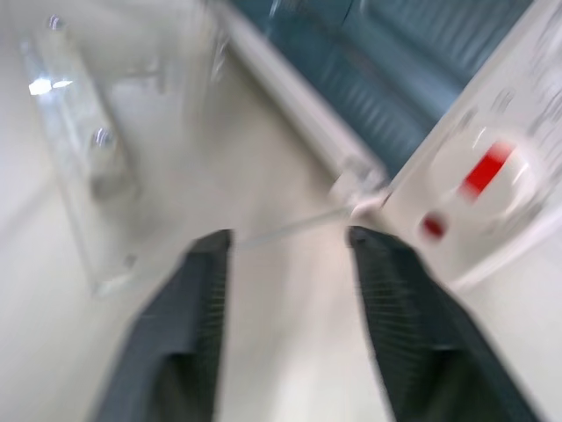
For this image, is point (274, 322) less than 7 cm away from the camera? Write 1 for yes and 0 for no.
0
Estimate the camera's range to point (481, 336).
6.3 cm
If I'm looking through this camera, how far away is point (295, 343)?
16.3 cm
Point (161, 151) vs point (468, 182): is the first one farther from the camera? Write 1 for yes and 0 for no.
1
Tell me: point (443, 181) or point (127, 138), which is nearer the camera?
Point (443, 181)
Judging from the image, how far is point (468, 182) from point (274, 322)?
11.2 cm
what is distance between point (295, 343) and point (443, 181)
11.0 cm
